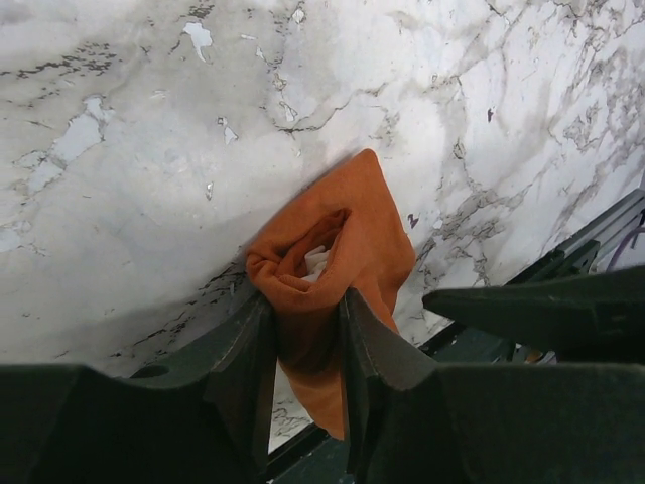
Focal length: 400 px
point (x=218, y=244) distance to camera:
13.2 centimetres
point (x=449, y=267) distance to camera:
24.8 centimetres
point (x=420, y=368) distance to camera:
7.3 centimetres
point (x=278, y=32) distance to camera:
12.2 centimetres
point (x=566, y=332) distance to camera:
16.3 centimetres
